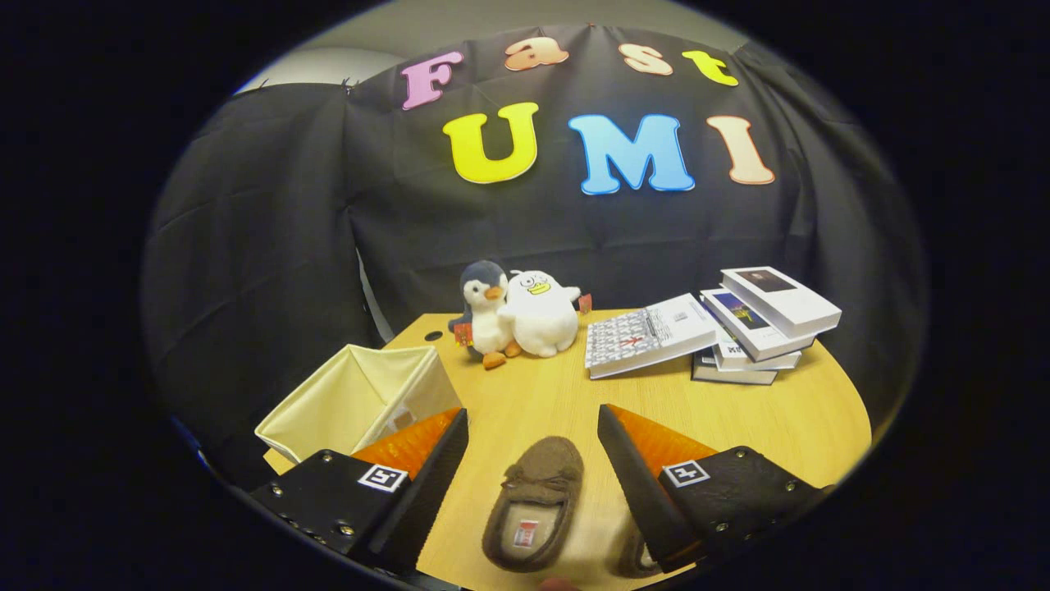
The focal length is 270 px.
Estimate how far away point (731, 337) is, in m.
0.378
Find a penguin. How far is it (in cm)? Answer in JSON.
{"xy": [484, 312], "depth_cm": 54.8}
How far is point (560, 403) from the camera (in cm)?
42.6
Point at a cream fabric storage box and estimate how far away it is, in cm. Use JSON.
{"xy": [361, 398], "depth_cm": 38.8}
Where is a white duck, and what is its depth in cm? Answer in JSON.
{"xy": [537, 312], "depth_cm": 53.6}
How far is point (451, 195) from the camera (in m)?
0.796
